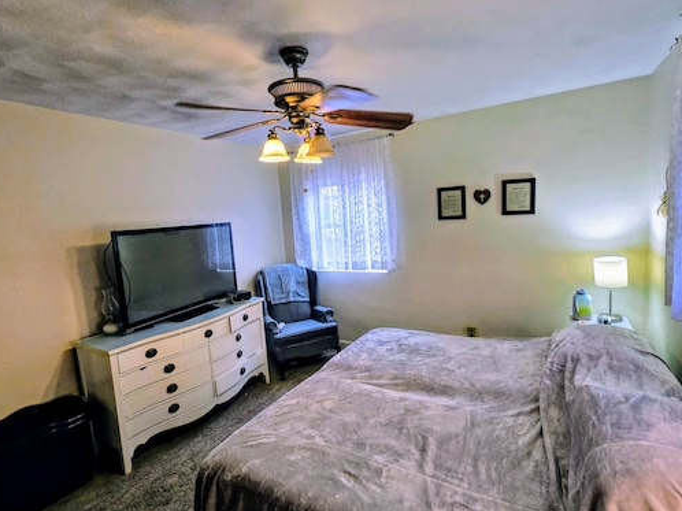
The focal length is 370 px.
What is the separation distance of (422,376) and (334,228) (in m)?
2.25

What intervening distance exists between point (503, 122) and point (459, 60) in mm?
1291

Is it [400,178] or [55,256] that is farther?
[400,178]

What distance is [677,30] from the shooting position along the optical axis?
187 centimetres

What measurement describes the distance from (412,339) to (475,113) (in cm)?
210

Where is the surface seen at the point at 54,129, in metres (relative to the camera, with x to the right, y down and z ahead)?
(-1.99, -0.87, 2.53)

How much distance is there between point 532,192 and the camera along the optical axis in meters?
3.14

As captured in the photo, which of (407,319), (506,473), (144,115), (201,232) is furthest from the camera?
(407,319)

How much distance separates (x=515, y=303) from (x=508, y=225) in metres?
0.71

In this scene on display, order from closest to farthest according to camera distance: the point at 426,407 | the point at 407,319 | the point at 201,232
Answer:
the point at 426,407 < the point at 201,232 < the point at 407,319

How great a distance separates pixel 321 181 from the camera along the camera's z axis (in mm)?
4052

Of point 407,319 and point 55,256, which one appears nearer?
point 55,256

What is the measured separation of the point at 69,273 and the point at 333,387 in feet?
6.83

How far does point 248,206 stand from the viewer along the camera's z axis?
13.4ft

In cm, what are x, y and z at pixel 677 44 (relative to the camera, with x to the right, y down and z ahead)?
(186, -117, 201)

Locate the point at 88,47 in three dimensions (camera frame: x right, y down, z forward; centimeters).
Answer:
(-116, -96, 167)

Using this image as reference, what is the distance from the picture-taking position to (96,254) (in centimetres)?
277

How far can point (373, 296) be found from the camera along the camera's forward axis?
13.3 ft

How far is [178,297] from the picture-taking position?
306 cm

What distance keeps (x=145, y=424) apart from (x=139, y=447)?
155mm

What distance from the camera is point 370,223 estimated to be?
3.84 meters

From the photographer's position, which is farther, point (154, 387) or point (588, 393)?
point (154, 387)

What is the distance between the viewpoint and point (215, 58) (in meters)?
1.86
